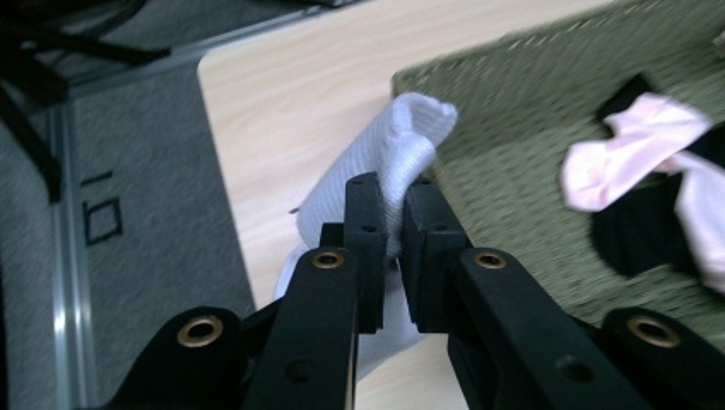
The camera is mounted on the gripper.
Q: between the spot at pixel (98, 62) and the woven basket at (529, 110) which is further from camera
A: The spot at pixel (98, 62).
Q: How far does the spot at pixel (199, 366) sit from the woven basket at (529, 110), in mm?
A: 417 millimeters.
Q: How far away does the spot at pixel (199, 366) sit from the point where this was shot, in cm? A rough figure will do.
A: 5 centimeters.
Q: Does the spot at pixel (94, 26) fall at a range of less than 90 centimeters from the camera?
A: Nope.
